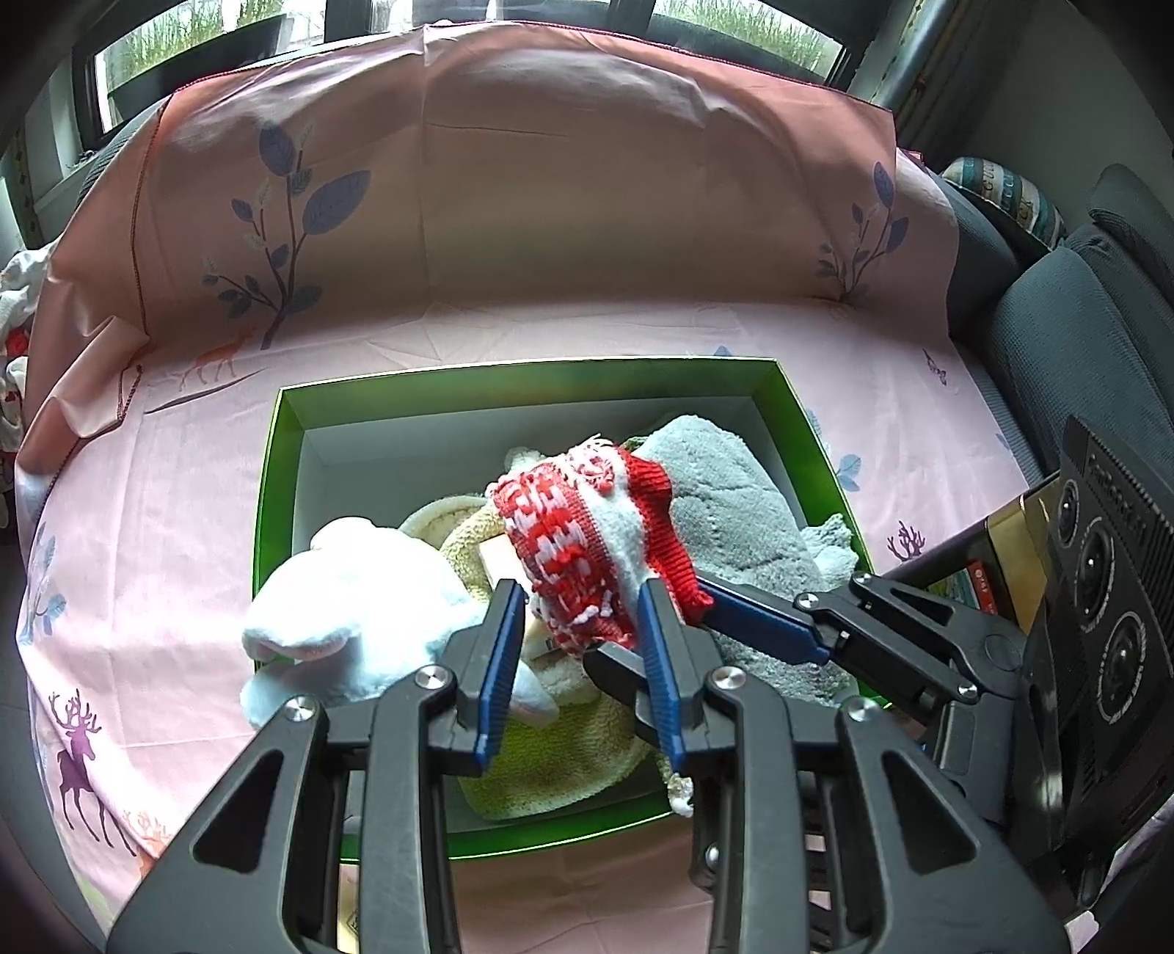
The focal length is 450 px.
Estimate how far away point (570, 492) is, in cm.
12.5
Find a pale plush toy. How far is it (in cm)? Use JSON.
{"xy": [365, 607], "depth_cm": 11.4}
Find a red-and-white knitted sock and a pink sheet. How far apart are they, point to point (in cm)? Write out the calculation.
Red-and-white knitted sock: pixel (588, 528), depth ≈ 12.1 cm
Pink sheet: pixel (491, 190), depth ≈ 29.6 cm
Offset across the image ≈ 25.3 cm
Depth offset = 29.6 - 12.1 = 17.5 cm
Straight-line distance = sqrt(offset across the image^2 + depth offset^2) = sqrt(25.3^2 + 17.5^2) = 30.8 cm
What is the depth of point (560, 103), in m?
0.27
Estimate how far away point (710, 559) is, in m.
0.16
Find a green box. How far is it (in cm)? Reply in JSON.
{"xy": [376, 445], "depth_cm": 22.9}
